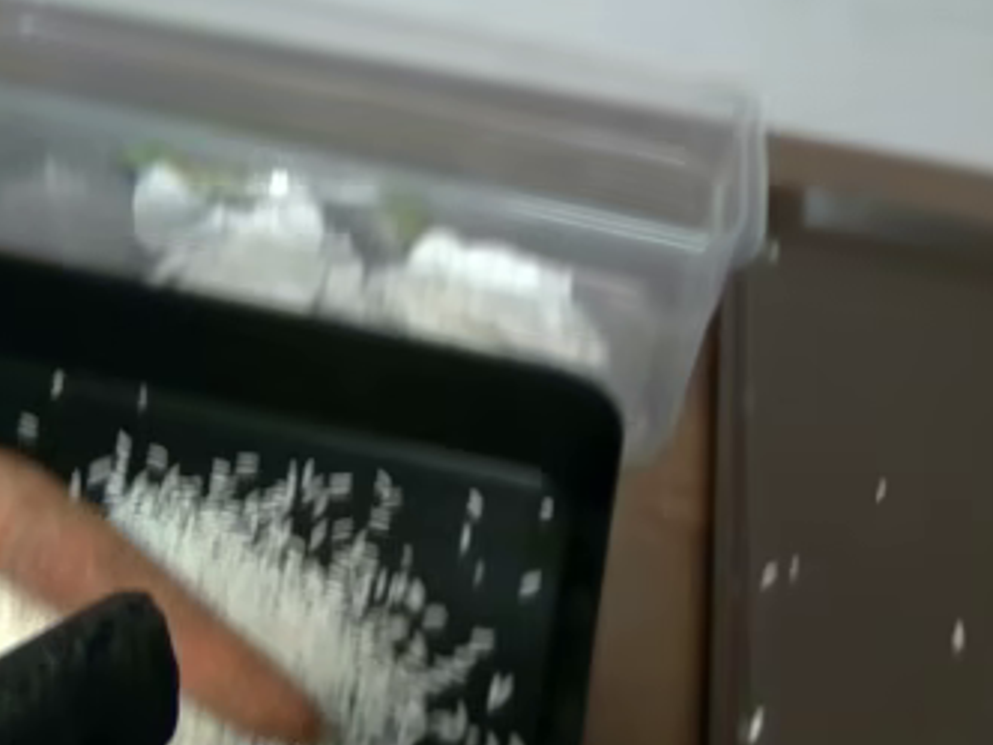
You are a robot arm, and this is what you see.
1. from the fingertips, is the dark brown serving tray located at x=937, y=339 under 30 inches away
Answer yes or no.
Yes.
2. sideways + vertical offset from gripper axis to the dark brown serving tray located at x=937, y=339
6.0 inches to the right and 5.4 inches down.
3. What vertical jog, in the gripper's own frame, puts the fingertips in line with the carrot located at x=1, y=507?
3.4 inches down.
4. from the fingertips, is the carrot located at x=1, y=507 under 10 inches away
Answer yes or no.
Yes.
